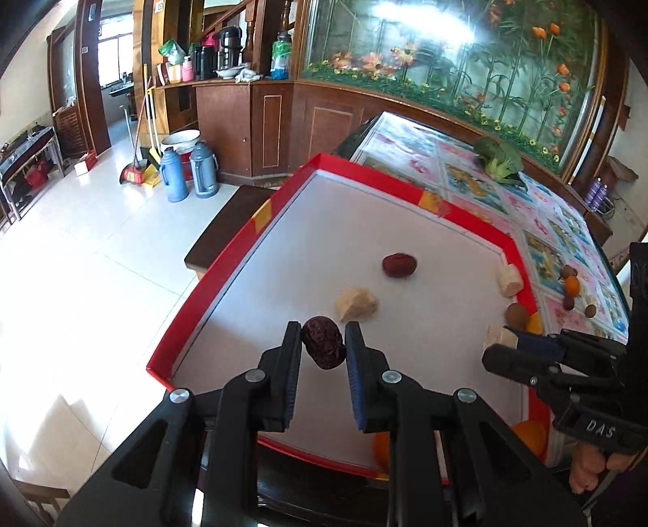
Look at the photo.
<question>What is the true 3D distance from the spot at pixel 289,236 to the spot at pixel 235,159?</question>
<answer>141.6 centimetres.</answer>
<question>Along the viewing direction, how far away is the spot at pixel 414,96?</question>
<answer>101.7 centimetres.</answer>
<question>Range to the spot at pixel 235,159?</question>
<answer>136.1 centimetres.</answer>
<question>Find the depth of the spot at pixel 346,171.</question>
<answer>25.6 centimetres.</answer>
<question>what's the real distance the spot at pixel 154,183 to the spot at pixel 414,96</question>
<answer>177.3 centimetres.</answer>
